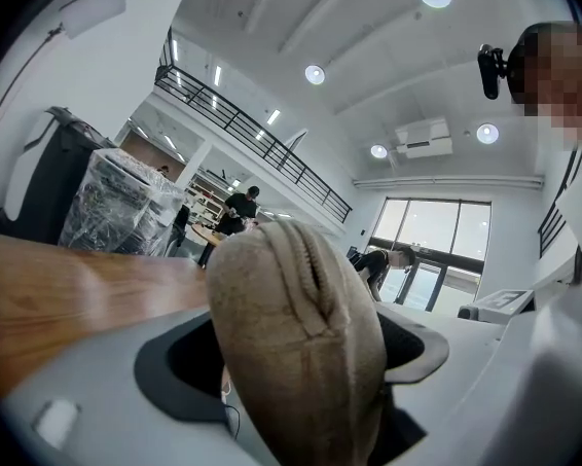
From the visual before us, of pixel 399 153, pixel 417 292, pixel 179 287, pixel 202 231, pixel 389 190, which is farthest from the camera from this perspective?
pixel 389 190

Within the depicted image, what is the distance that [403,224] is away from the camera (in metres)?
4.091

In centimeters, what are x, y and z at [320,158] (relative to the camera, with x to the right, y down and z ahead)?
(96.3, -249.4, 485.6)

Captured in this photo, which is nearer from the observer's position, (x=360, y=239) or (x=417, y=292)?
(x=417, y=292)

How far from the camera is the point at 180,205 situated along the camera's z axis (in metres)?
0.924

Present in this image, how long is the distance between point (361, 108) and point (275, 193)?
141.12 inches

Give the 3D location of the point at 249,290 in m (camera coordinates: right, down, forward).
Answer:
(-0.020, 0.028, 0.072)

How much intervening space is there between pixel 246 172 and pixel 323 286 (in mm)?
4462

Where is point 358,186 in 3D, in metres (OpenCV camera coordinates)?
(2.584, -1.795, 5.534)

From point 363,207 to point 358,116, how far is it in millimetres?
3057

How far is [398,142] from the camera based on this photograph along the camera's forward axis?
3700 mm

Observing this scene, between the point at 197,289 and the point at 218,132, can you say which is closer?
the point at 197,289

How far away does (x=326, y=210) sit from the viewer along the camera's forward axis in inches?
195.08

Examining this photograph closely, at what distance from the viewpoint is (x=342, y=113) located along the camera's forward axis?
153.44 inches

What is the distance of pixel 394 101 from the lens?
275.7 cm

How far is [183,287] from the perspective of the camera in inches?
21.05

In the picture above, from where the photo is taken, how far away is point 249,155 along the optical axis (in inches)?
143.51

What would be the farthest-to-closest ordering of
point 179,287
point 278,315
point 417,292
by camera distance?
1. point 417,292
2. point 179,287
3. point 278,315

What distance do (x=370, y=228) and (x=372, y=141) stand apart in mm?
2922

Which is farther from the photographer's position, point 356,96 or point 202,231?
point 356,96

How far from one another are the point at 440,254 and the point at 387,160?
3468mm

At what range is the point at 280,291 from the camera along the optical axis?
0.071 m

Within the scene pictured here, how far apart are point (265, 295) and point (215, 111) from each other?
499.1 centimetres
